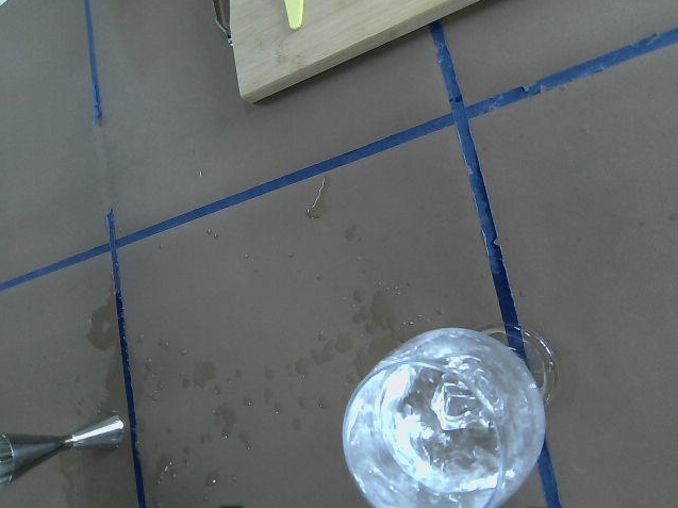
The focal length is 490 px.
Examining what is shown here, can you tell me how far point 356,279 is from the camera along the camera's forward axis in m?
0.415

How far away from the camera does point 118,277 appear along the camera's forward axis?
0.548m

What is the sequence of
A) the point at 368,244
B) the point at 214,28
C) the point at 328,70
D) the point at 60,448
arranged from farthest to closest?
1. the point at 214,28
2. the point at 60,448
3. the point at 328,70
4. the point at 368,244

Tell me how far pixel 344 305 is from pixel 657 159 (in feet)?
0.819

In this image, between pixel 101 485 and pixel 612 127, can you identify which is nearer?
pixel 612 127

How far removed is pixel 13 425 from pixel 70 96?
1.374 feet

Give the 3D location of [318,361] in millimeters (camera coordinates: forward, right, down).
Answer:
(425, -17, 93)

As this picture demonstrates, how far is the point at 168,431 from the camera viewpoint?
0.498 m

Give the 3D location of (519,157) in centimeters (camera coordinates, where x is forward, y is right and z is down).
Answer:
(36.1, 13.3, -7.1)

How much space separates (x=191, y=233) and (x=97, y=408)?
0.756 ft

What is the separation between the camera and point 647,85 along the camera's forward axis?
0.327m

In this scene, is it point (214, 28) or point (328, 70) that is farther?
point (214, 28)

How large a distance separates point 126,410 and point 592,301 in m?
0.464

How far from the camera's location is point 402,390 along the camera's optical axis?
18.4 centimetres

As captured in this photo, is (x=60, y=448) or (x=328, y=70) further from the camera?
(x=60, y=448)

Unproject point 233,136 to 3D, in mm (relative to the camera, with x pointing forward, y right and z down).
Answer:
(487, -104, -116)

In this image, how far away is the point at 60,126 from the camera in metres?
0.616

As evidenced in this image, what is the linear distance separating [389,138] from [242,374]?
0.827 feet

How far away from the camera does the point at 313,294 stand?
432 mm

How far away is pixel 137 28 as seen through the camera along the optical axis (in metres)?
0.563

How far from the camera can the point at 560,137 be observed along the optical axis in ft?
1.146

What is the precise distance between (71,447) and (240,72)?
404 mm

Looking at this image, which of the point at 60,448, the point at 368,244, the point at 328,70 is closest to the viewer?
the point at 368,244
